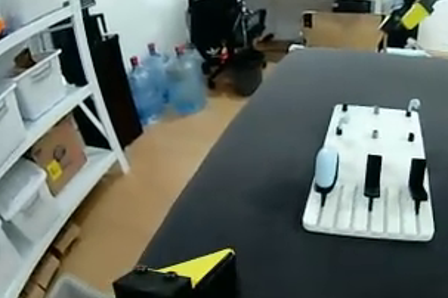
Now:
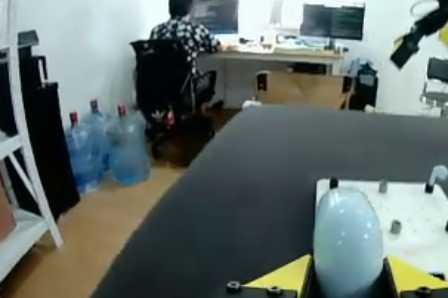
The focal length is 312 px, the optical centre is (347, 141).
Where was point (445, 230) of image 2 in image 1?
[407, 140]
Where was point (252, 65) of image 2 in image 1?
[298, 3]
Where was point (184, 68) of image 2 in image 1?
[234, 9]
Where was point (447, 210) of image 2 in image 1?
[415, 127]
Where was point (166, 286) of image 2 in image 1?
[240, 164]
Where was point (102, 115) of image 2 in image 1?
[161, 56]
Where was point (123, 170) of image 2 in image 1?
[182, 102]
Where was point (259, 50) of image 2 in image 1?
out of view
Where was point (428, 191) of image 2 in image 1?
[407, 115]
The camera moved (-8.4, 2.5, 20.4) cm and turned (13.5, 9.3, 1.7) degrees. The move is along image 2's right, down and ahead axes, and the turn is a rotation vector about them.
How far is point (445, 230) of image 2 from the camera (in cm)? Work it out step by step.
Match in image 1: (407, 140)
Lens distortion: too large to triangulate
Estimated depth ≈ 30.5 cm
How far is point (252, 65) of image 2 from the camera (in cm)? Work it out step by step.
Match in image 1: (298, 3)
Lens distortion: too large to triangulate
Estimated depth ≈ 268.4 cm
